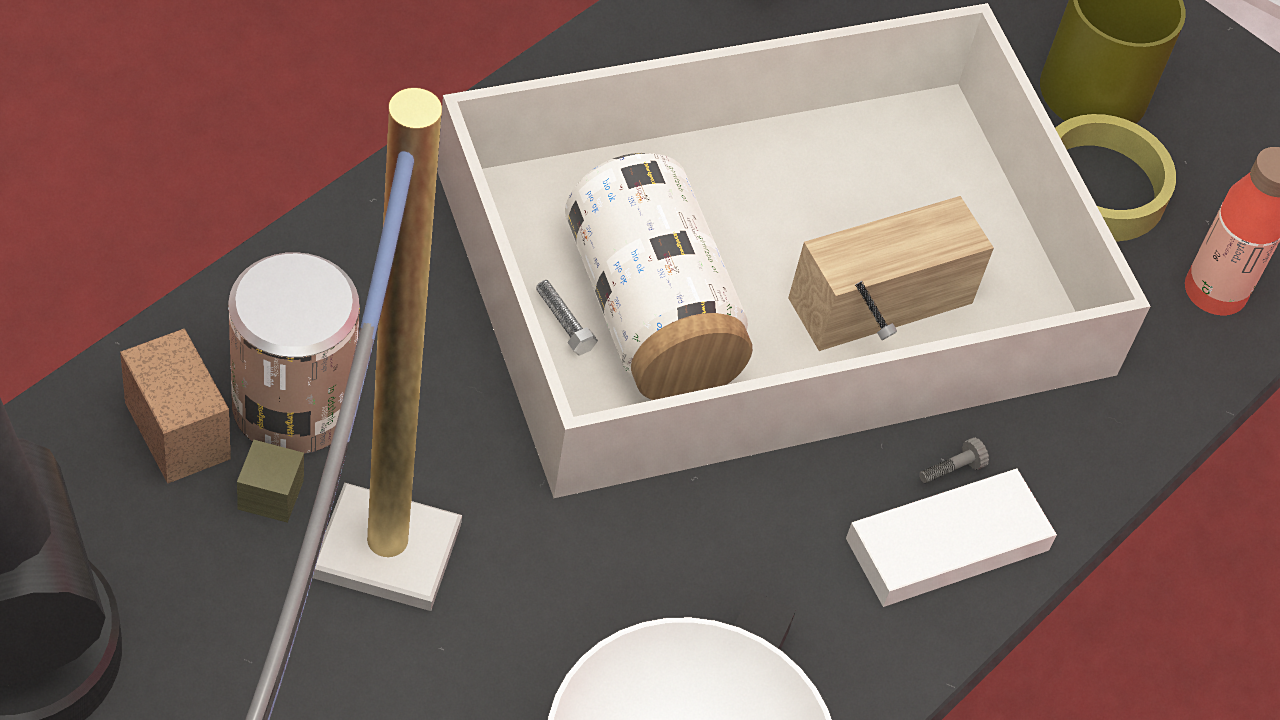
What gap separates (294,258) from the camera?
4.597 ft

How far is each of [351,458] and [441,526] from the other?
3.08 inches

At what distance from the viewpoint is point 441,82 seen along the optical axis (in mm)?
2845

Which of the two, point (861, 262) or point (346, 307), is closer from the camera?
point (346, 307)

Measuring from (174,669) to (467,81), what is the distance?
157.0 centimetres

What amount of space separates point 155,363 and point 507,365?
22.0cm

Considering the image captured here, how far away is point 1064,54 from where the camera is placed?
1.652 m

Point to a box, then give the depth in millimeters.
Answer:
[176,405], 1399 millimeters

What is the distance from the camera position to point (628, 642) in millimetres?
1353

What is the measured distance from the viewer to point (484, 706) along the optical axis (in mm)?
1373

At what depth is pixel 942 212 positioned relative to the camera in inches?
60.70

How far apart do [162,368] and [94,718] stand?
207mm

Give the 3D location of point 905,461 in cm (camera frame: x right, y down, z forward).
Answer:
(16.4, 6.3, 150.4)

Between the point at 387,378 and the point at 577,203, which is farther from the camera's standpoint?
the point at 577,203

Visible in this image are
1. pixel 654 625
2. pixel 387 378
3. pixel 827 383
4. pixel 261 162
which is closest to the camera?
pixel 387 378

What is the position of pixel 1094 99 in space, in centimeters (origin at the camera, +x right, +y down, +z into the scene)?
(31.0, -17.8, 165.6)

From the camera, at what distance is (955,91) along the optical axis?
1684 mm

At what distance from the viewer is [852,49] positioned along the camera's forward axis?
161.7 cm
